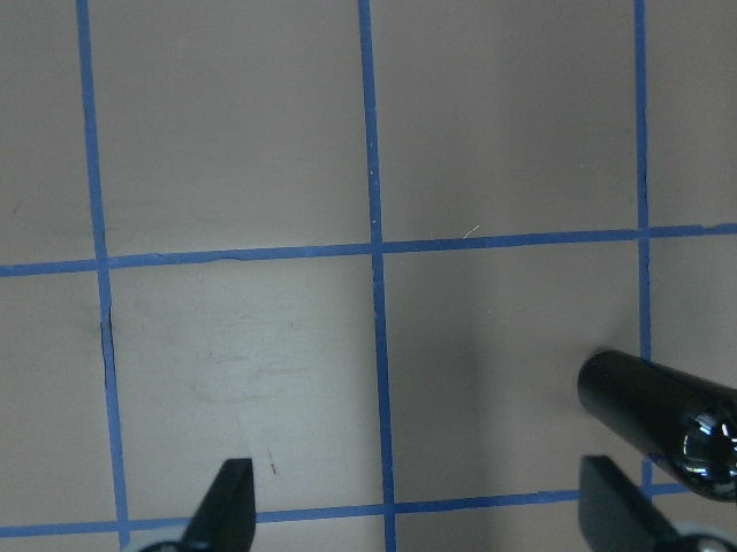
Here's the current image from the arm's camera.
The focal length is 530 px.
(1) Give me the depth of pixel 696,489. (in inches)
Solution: ~13.0in.
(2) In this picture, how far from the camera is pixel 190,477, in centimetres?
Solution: ~47.8cm.
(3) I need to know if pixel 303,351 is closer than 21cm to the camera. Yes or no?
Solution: No.
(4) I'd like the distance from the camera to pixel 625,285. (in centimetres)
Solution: ~48.1cm.
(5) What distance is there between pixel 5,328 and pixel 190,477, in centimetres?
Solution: ~20.9cm.
